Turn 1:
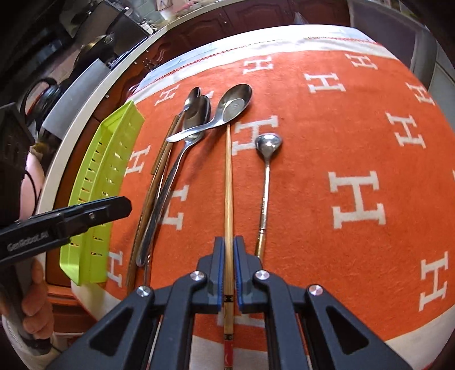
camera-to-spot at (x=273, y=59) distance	20.4 cm
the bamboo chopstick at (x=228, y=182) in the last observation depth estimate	14.9 cm
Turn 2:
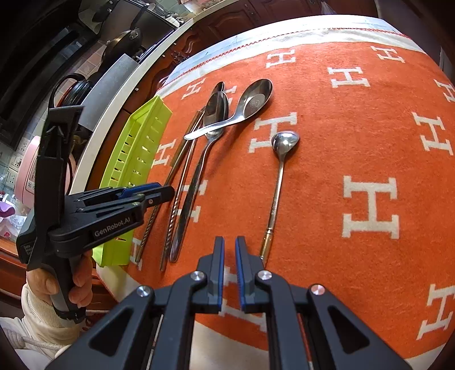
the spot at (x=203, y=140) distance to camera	20.9 cm
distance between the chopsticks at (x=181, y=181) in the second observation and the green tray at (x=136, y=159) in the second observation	10.0 cm
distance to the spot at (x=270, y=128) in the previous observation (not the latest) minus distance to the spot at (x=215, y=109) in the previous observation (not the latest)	-2.8 cm
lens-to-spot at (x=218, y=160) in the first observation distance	16.8 cm
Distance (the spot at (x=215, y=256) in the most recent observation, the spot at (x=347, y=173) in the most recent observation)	11.2 cm
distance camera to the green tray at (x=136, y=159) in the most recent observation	23.6 cm
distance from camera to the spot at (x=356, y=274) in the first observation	8.9 cm
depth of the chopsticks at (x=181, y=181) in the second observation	19.9 cm
